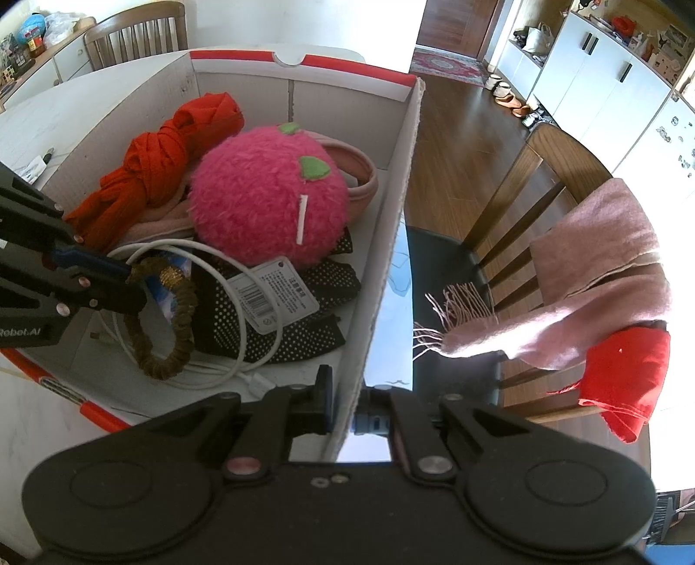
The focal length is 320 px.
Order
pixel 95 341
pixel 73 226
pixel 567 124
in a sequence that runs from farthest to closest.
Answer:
pixel 567 124
pixel 95 341
pixel 73 226

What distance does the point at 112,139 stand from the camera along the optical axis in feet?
0.560

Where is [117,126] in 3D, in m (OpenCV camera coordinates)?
(-0.167, -0.128, 0.169)

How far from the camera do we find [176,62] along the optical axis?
0.196m

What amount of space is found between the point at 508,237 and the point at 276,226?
21.41 inches

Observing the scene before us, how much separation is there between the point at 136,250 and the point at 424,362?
0.481 metres

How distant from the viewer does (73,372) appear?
18.0cm

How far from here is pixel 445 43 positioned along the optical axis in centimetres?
206.1

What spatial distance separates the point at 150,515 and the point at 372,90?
28.5cm

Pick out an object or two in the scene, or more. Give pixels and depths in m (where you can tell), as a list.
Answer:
- red garment [626, 383]
- pink scarf [608, 270]: 0.317 m
- wooden chair [513, 209]

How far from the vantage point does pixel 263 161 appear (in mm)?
152

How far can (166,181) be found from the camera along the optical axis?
7.00 inches

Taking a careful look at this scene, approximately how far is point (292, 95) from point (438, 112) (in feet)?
5.957

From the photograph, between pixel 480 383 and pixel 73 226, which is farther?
pixel 480 383

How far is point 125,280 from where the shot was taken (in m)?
0.154

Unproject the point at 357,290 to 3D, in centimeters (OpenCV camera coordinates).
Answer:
(1.0, -0.6, 22.1)

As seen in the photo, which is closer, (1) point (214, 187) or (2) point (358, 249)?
(1) point (214, 187)

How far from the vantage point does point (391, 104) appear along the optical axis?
9.20 inches
